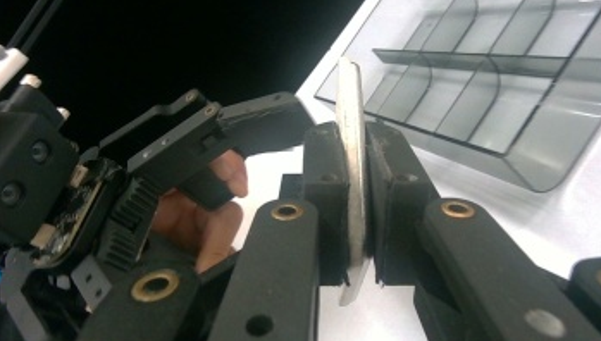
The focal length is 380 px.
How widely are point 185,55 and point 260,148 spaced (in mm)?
801

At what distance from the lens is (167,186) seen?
0.559ft

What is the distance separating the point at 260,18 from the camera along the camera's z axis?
2.877 ft

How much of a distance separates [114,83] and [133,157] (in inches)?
32.15

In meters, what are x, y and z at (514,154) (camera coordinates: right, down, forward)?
(0.083, -0.006, 0.139)

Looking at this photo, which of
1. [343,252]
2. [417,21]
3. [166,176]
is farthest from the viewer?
[417,21]

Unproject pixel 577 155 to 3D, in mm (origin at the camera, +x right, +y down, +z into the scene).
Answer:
(123, -6, 158)

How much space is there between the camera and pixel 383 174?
0.263 ft

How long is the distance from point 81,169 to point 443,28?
235 mm

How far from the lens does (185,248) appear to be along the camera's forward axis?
0.664 ft

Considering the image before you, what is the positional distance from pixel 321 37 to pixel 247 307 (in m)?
0.95

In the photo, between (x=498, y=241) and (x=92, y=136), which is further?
(x=92, y=136)

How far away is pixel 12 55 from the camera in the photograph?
0.445 ft

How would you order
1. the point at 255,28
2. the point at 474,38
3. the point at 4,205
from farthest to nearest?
the point at 255,28 → the point at 474,38 → the point at 4,205

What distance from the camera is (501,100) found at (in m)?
0.20

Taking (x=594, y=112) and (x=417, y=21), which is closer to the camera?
(x=594, y=112)

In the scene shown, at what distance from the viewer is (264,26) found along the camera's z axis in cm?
88.8

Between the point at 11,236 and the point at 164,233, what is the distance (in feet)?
0.22

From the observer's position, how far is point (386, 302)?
204mm

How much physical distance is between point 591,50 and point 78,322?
216mm

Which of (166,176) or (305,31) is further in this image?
(305,31)

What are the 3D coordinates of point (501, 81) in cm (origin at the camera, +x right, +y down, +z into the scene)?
(11.6, -5.1, 20.6)

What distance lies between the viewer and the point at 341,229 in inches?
3.17
